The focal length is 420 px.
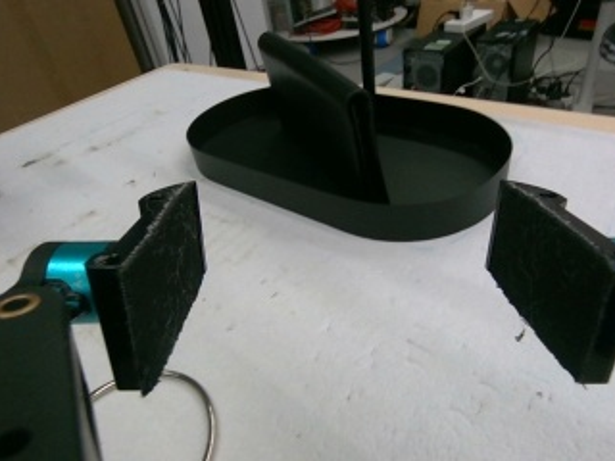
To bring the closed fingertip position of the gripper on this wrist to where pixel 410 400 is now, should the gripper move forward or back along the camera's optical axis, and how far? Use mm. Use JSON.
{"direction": "forward", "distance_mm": 75}

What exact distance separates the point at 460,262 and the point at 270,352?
0.12 m

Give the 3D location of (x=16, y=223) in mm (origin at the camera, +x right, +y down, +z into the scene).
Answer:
(-258, -6, 371)

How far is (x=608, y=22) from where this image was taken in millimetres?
1350

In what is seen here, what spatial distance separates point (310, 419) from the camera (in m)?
0.19

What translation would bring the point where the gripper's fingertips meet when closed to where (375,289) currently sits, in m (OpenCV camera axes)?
(0.030, 0.028, 0.132)

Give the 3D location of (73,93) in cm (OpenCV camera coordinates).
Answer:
(-98.0, -57.8, 175.7)

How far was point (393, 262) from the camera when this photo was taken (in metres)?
0.26

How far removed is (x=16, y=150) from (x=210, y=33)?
1.07m

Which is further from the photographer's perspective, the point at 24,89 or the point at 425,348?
the point at 24,89

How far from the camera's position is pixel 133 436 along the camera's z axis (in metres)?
0.20

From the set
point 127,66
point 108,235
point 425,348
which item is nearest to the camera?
point 425,348

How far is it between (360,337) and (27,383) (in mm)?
182

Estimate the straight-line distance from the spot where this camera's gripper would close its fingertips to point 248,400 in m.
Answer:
0.12

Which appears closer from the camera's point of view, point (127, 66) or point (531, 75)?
point (531, 75)

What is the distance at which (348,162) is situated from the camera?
0.28m

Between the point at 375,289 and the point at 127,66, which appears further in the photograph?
the point at 127,66

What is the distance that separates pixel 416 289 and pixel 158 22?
6.378 ft

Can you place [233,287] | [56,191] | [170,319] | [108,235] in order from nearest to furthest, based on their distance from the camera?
[170,319], [233,287], [108,235], [56,191]

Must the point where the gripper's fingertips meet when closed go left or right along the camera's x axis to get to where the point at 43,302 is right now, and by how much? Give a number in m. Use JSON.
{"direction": "left", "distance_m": 0.053}

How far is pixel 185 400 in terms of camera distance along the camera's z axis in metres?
0.21

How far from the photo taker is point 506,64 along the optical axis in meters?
1.51

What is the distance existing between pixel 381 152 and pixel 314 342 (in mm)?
201

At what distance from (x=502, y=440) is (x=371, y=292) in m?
0.10

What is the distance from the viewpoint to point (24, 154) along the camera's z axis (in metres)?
0.50

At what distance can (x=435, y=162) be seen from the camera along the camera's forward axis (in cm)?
33.9

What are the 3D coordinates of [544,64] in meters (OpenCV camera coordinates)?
(1.170, -0.820, 2.027)
